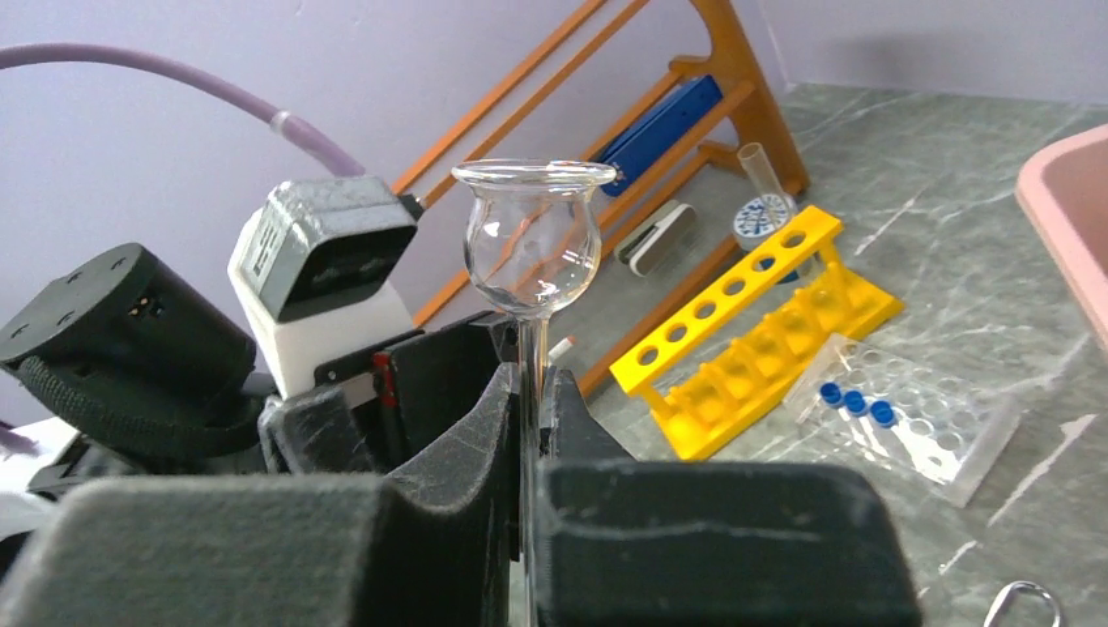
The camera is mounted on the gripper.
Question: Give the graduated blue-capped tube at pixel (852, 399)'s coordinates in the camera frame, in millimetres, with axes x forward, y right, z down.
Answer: (372, 190, 58)

